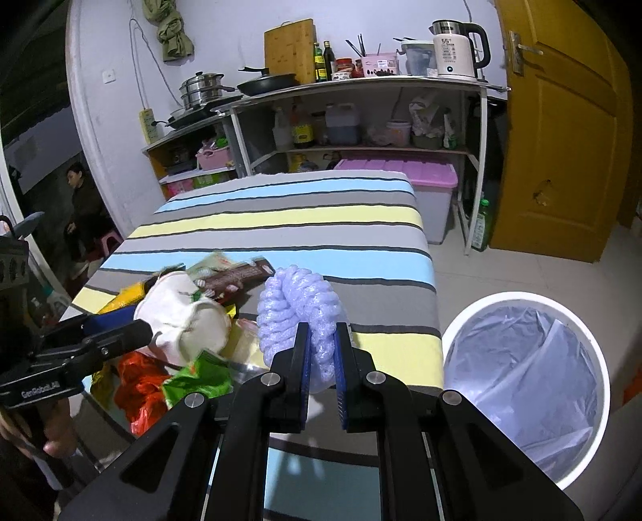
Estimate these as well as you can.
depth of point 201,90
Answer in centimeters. About 93.5 cm from the camera.
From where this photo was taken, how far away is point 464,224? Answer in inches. 40.5 in from the camera.
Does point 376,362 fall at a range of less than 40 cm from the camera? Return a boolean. True
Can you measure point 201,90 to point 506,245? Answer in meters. I'd say 1.705 m.
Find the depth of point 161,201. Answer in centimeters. Somewhere near 132.5 cm.
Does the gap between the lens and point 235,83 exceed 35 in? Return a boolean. True
